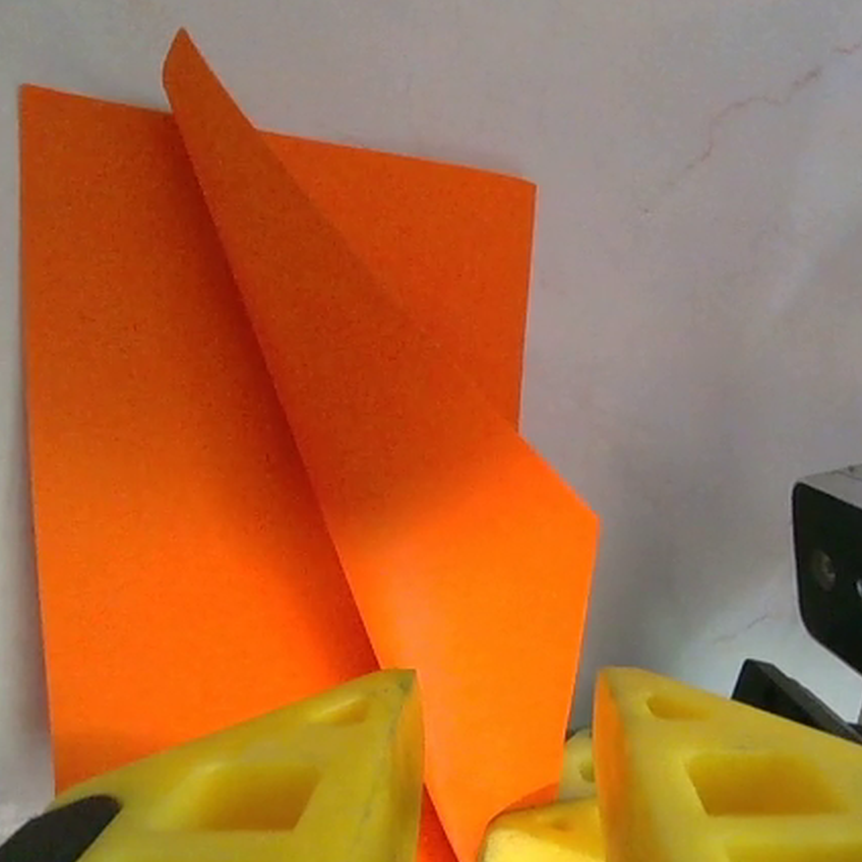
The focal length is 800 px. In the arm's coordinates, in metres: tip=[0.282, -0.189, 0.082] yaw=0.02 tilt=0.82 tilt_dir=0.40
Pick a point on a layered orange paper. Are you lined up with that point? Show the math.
Layered orange paper: pixel (293, 499)
Going straight down, the gripper lands at: (242, 568)
Offset right in the picture: about 0.011 m
Offset up in the picture: about 0.011 m
Picture right, in the arm's axes = (cos(yaw), sin(yaw)) = (cos(0.02), sin(0.02)) = (1.000, 0.020)
Picture up, in the arm's axes = (-sin(yaw), cos(yaw)) = (-0.020, 1.000)
Move = offset right * picture right + offset up * picture up = 0.011 * (1.000, 0.020) + 0.011 * (-0.020, 1.000) = (0.011, 0.011) m
New position = tip + move = (0.282, -0.189) + (0.011, 0.011) = (0.293, -0.178) m
Distance to move = sqrt(0.011^2 + 0.011^2) = 0.016 m
Lined up (within 0.02 m)? 0.016 < 0.02, so yes
